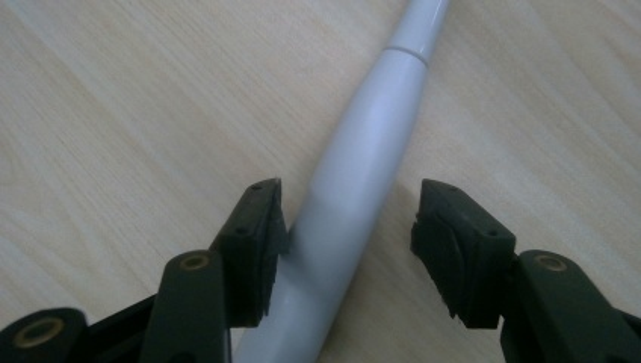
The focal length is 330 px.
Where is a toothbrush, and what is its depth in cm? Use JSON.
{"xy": [354, 174], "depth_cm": 10.9}
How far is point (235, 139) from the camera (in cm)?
12.5
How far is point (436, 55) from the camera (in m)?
0.120
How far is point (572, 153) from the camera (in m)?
0.117
